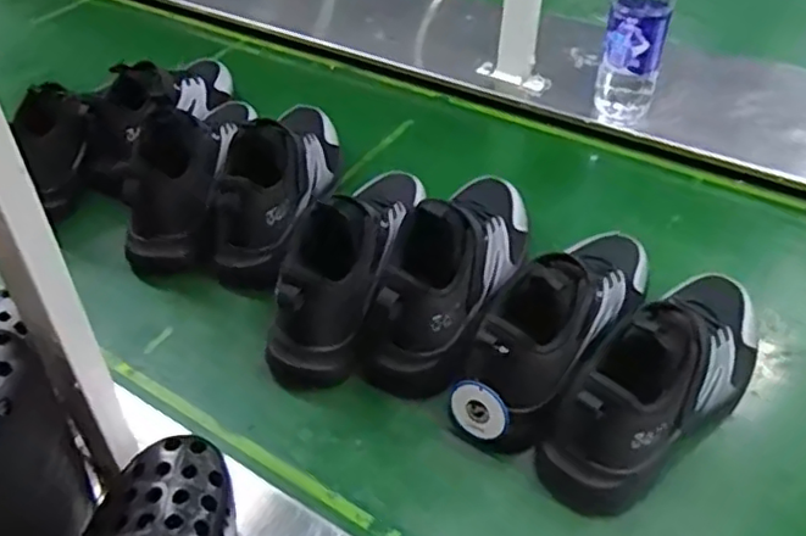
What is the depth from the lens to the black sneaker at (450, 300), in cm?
63.9
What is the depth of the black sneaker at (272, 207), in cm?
73.8
